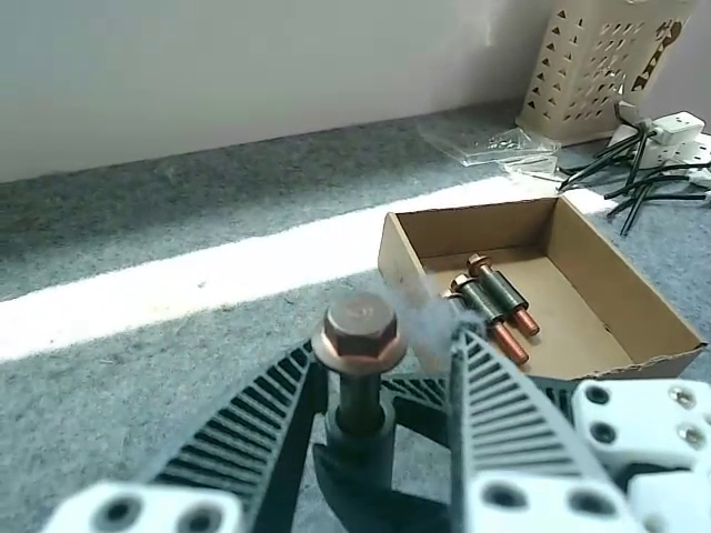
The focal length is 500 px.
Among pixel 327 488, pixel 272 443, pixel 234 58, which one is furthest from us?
pixel 234 58

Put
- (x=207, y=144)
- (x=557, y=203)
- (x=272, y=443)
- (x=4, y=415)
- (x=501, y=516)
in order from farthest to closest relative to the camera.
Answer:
(x=207, y=144) > (x=557, y=203) > (x=4, y=415) > (x=272, y=443) > (x=501, y=516)

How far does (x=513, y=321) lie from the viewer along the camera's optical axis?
35.5 centimetres

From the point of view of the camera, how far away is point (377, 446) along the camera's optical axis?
12.3cm

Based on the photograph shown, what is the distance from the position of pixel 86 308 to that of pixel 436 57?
0.424 m

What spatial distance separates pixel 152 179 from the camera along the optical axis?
437 millimetres

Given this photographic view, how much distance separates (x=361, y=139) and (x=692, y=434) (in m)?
0.460

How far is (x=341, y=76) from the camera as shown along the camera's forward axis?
0.503 metres

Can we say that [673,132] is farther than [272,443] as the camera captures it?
Yes

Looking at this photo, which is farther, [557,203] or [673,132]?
[673,132]

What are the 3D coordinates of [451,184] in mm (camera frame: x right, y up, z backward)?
(92, 78, -481)

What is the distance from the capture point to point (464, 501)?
0.244 ft

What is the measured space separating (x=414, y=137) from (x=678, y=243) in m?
0.271

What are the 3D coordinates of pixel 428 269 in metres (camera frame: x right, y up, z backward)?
(0.056, -0.003, -0.387)

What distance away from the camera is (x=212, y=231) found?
394 millimetres

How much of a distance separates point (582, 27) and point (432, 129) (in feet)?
0.566

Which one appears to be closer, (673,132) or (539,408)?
(539,408)

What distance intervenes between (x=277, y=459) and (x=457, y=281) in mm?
281

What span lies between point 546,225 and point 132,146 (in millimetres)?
362

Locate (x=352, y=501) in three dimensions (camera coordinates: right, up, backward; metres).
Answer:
(-0.001, -0.055, -0.118)

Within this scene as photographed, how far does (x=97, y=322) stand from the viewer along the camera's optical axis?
1.044 feet

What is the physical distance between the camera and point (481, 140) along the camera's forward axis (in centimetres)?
55.2

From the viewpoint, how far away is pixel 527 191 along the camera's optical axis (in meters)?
0.487
